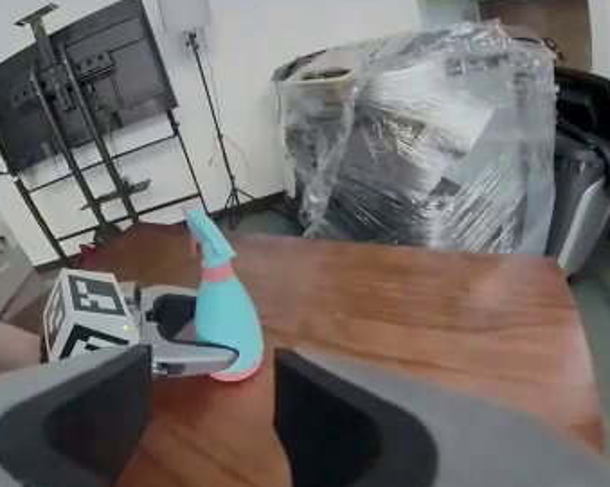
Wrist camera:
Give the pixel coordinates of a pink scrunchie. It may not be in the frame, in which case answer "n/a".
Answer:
n/a
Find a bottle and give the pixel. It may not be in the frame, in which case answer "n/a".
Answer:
(225, 308)
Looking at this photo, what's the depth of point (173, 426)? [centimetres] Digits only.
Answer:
26.3
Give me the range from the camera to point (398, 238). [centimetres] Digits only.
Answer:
62.8
